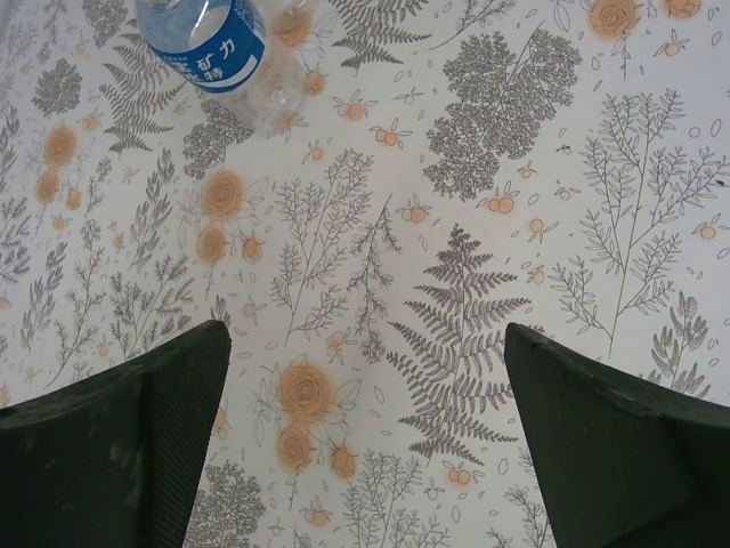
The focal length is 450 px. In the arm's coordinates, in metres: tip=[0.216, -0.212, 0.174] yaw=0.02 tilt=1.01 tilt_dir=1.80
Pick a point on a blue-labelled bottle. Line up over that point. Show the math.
Blue-labelled bottle: at (217, 45)
Going straight down, the gripper lands at: (440, 326)
Error right in the picture: about -0.109 m
Error up in the picture: about 0.160 m
Picture right, in the arm's axes = (cos(yaw), sin(yaw)) = (cos(0.02), sin(0.02)) = (1.000, 0.020)
Picture up, in the arm's axes = (-sin(yaw), cos(yaw)) = (-0.020, 1.000)
Move = error right * picture right + error up * picture up = -0.109 * (1.000, 0.020) + 0.160 * (-0.020, 1.000) = (-0.112, 0.158) m
Goal = tip + move = (0.216, -0.212) + (-0.112, 0.158) = (0.104, -0.054) m
Length of the move = sqrt((-0.112)^2 + 0.158^2) = 0.194 m
Lined up before moving (within 0.02 m)? 0.194 >= 0.02, so no
